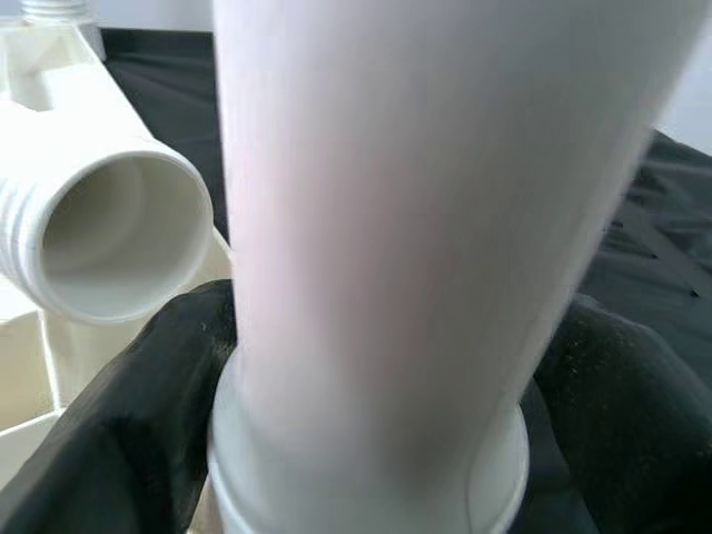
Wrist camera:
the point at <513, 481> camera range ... 6.9 centimeters
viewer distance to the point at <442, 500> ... 6.1 centimeters
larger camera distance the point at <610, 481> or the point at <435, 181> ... The point at <610, 481>
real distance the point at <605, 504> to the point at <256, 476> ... 5.0 centimeters
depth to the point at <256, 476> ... 6.1 centimeters
